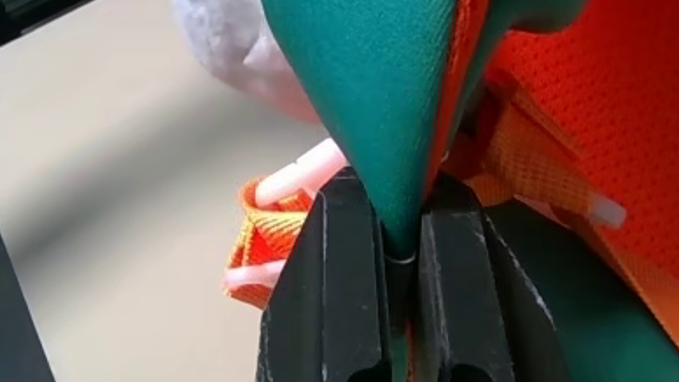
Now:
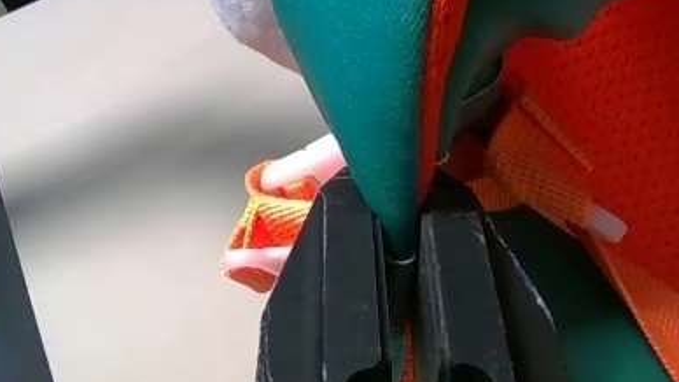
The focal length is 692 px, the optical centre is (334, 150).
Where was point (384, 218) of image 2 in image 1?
[386, 216]
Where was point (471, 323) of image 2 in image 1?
on the gripper
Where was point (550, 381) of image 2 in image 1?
on the gripper
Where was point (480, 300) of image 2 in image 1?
on the gripper
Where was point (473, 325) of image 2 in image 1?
on the gripper
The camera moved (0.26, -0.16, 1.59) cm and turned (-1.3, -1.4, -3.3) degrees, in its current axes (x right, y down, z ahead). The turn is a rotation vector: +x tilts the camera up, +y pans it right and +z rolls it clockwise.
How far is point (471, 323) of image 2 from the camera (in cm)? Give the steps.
In image 1: it moves with the camera, so can't triangulate
Depth by eye ≈ 8.5 cm
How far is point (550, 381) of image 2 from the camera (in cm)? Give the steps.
In image 1: it moves with the camera, so can't triangulate
Depth by eye ≈ 8.0 cm
